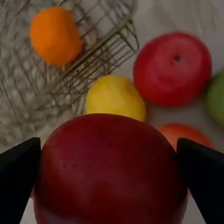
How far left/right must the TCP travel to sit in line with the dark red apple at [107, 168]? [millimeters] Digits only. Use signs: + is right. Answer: -4
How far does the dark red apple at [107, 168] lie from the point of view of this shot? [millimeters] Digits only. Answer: 88
